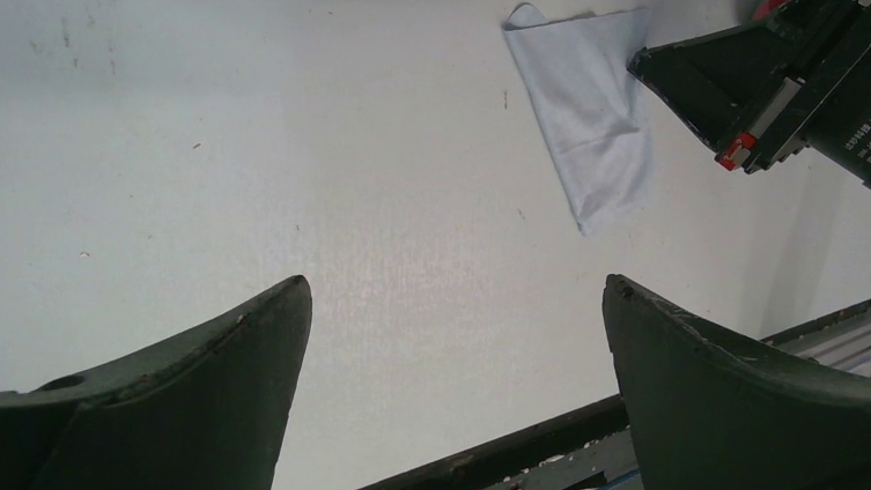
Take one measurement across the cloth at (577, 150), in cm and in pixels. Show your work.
Actual size ≈ 12.9 cm
Edges: (576, 19), (579, 229)
Apparent size = sqrt((579 - 576)^2 + (229 - 19)^2) = 210 px
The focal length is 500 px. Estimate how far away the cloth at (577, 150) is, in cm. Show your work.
Depth = focal length * actual size / apparent size = 500 * 12.9 / 210 = 30.7 cm
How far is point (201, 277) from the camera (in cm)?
22.2
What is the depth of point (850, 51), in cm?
19.7
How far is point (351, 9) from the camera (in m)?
0.217
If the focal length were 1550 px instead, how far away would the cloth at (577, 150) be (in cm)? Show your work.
Depth = focal length * actual size / apparent size = 1550 * 12.9 / 210 = 95.2 cm
